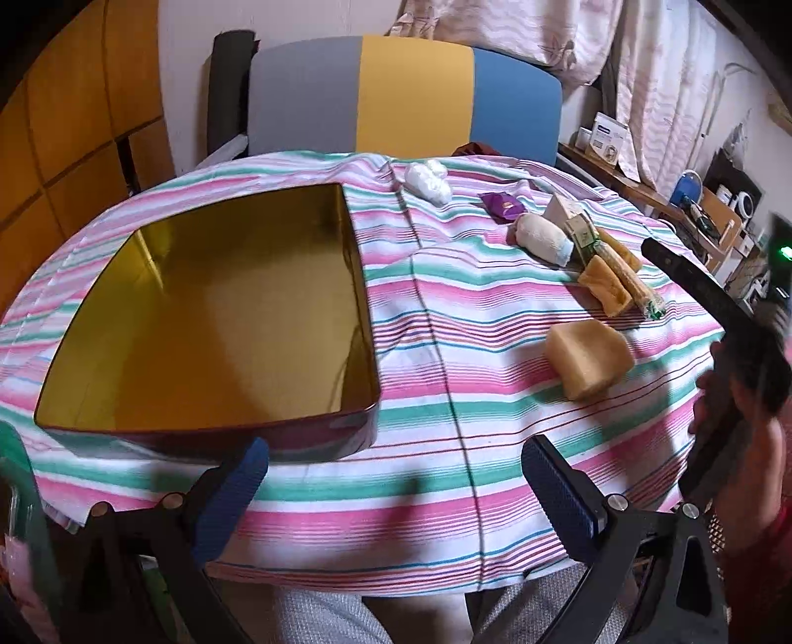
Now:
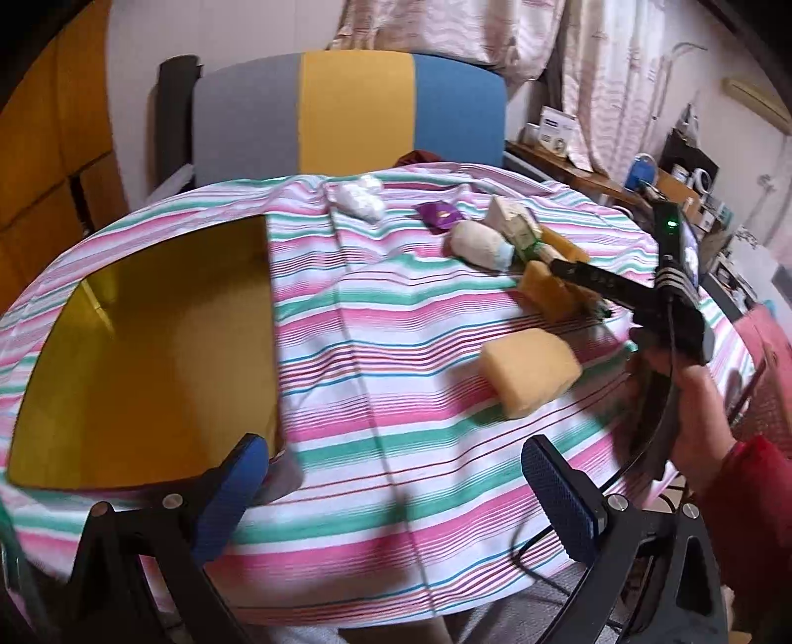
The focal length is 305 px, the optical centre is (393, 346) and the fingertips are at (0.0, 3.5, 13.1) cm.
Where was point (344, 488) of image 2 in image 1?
[417, 449]
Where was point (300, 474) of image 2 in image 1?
[374, 431]
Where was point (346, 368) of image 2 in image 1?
[422, 335]
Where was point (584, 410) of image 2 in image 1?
[635, 401]
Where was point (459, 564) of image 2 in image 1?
[515, 535]
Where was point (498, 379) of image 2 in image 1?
[561, 362]
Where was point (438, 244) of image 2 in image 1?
[503, 233]
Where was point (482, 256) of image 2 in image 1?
[545, 249]
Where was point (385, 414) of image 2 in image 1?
[458, 382]
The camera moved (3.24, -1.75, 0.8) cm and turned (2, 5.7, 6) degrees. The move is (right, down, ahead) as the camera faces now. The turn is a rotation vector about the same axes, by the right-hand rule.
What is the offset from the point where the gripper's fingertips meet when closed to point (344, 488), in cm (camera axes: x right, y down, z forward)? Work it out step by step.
Match in image 1: (417, 449)
Lens distortion: too large to triangulate
Estimated depth ≈ 16.6 cm
Right of the camera ≈ -2.9 cm
Down from the camera ≈ 8.5 cm
From the fingertips = (right, down, depth) - fingertips = (-2.9, 8.5, 16.6) - (0.0, 3.5, 13.1) = (-2.9, 5.0, 3.5) cm
Between the fingers? no
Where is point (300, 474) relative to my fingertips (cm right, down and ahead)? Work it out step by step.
Match in image 1: (374, 431)
Lens distortion: too large to triangulate
Estimated depth ≈ 15.9 cm
Right of the camera ≈ -5.4 cm
Down from the camera ≈ 7.4 cm
From the fingertips = (right, down, depth) - fingertips = (-5.4, 7.4, 15.9) - (0.0, 3.5, 13.1) = (-5.4, 3.9, 2.8) cm
Between the fingers? no
